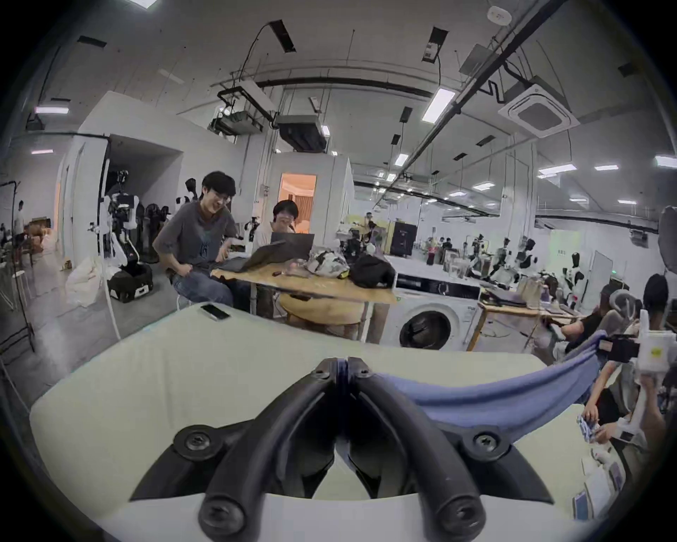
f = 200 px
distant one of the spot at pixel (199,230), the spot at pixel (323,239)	The spot at pixel (323,239)
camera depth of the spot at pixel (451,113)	264 cm
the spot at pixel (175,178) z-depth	310 cm
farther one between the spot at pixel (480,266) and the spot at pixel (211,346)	The spot at pixel (480,266)
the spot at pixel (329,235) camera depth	595 cm
